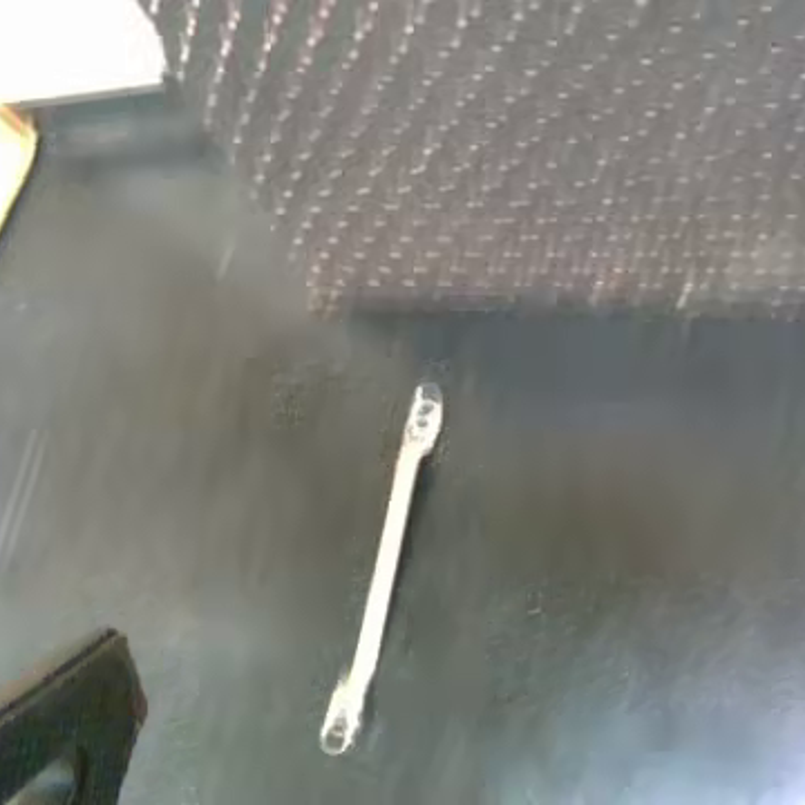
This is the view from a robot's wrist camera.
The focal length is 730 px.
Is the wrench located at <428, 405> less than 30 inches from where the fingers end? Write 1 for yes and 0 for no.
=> 1
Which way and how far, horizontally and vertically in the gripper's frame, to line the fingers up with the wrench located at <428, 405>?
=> left by 1.9 inches, down by 5.2 inches
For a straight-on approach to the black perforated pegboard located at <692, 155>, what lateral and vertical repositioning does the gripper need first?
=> right by 3.4 inches, up by 1.1 inches
